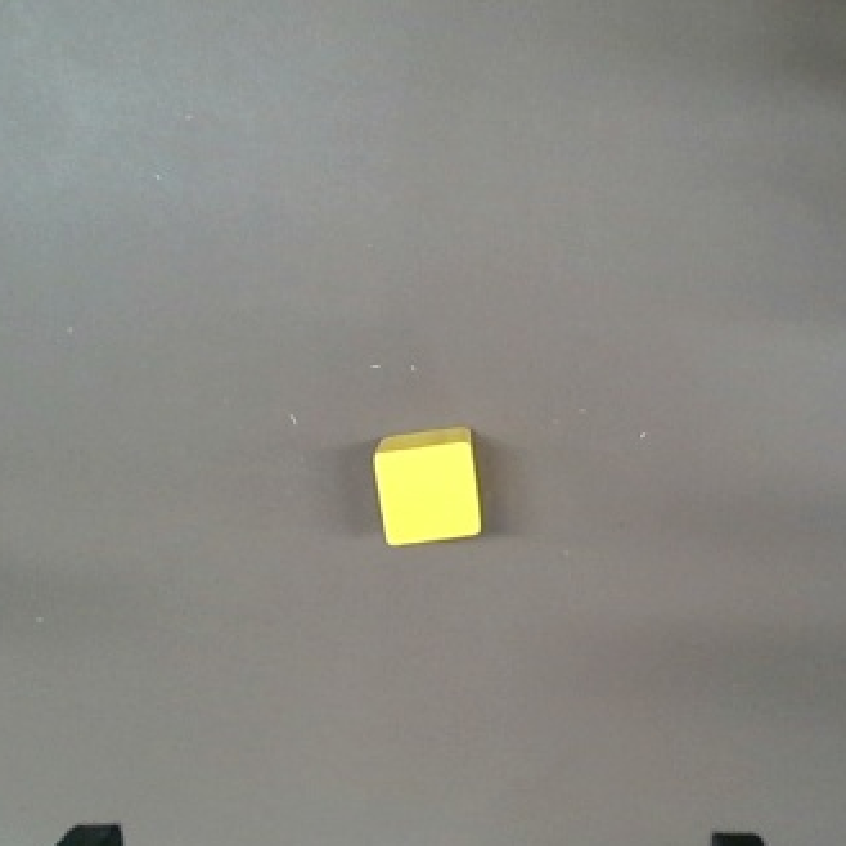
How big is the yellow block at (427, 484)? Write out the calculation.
Real size ≈ 5.5 cm
Endpoints: (421, 434), (434, 541)
Apparent size = √((434 - 421)² + (541 - 434)²) = 108 px
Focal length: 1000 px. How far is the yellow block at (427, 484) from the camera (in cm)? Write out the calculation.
Distance from the camera = focal length × real size / apparent size = 1000 × 5.5 / 108 = 50.9 cm
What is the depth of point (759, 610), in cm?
57.5
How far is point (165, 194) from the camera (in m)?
0.52
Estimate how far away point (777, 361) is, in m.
0.54
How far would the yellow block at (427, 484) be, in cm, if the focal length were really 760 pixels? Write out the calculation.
Distance from the camera = focal length × real size / apparent size = 760 × 5.5 / 108 = 38.7 cm
